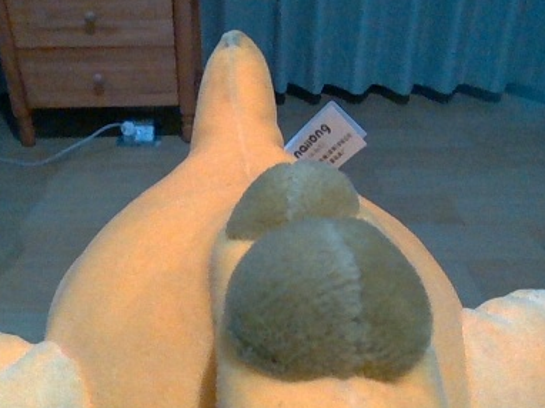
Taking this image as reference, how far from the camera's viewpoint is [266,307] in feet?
0.222

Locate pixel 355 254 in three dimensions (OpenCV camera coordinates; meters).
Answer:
(0.010, 0.006, 0.069)

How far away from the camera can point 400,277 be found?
0.071m

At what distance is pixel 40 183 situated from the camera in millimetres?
1269

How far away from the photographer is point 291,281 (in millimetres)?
68

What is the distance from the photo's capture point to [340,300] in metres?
0.065

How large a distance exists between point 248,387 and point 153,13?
1.345 m

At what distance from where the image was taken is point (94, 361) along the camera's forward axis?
0.406 feet

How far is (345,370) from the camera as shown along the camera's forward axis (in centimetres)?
6.6

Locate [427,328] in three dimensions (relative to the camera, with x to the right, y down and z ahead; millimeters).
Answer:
(20, 16, 72)

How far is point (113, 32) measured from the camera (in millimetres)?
1321

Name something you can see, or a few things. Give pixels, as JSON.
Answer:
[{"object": "small white tag", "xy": [327, 144]}, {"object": "yellow-orange plush animal", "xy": [183, 351]}]
